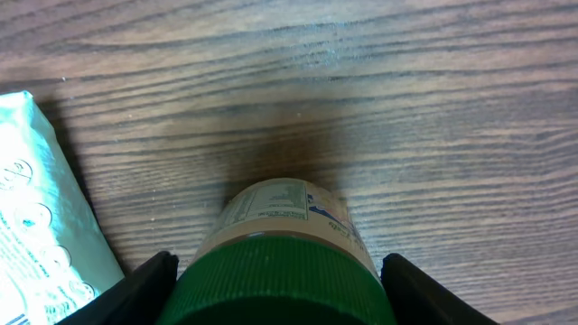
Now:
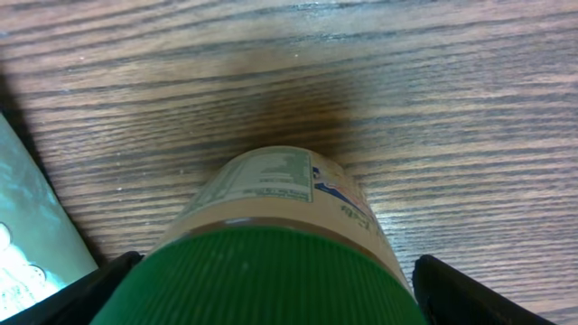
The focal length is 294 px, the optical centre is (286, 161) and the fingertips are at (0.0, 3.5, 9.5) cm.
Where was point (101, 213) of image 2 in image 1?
[136, 240]
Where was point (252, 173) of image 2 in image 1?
[262, 200]
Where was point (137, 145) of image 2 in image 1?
[170, 184]
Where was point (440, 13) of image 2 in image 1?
[407, 85]
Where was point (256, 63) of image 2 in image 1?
[268, 121]
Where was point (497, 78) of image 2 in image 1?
[453, 132]
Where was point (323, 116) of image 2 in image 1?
[319, 160]
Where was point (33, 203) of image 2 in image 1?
[84, 232]
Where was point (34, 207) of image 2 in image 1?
[84, 235]
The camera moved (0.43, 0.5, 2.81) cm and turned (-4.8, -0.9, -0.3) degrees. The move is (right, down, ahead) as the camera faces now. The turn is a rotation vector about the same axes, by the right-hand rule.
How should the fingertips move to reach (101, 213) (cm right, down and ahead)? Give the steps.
Same point in image 1: (136, 240)
Lens distortion: small
With the camera's turn undone = (136, 240) rotated by (4.8, 0.9, 0.3) degrees = (144, 213)
Parallax in x = 144 - 101 = 43 px
Pixels from centre = 144 - 286 = -142 px
Depth = (focal length * move right - pixels from centre * move ahead) / parallax = (294 * 0.43 - (-142) * 2.81) / 43 = (126.42 - (-399.02)) / 43 = 525.44 / 43 = 12.2 cm
Right of the camera = (x - centre x) * depth / focal length = (101 - 286) * 12.2 / 294 = -7.7 cm
Down from the camera = (y - centre y) * depth / focal length = (213 - 161) * 12.2 / 294 = 2.2 cm
From the fingertips = (right, down, depth) - fingertips = (-7.7, 2.2, 12.2) - (0.0, 3.5, 9.5) = (-7.7, -1.3, 2.7) cm
Between the fingers? no
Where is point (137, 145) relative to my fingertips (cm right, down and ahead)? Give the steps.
Same point in image 1: (170, 184)
Lens distortion: small
With the camera's turn undone = (170, 184) rotated by (4.8, 0.9, 0.3) degrees = (176, 159)
Parallax in x = 176 - 137 = 39 px
Pixels from centre = 176 - 286 = -110 px
Depth = (focal length * move right - pixels from centre * move ahead) / parallax = (294 * 0.43 - (-110) * 2.81) / 39 = (126.42 - (-309.1)) / 39 = 435.52 / 39 = 11.2 cm
Right of the camera = (x - centre x) * depth / focal length = (137 - 286) * 11.2 / 294 = -5.7 cm
Down from the camera = (y - centre y) * depth / focal length = (145 - 161) * 11.2 / 294 = -0.6 cm
From the fingertips = (right, down, depth) - fingertips = (-5.7, -0.6, 11.2) - (0.0, 3.5, 9.5) = (-5.7, -4.1, 1.7) cm
Between the fingers? no
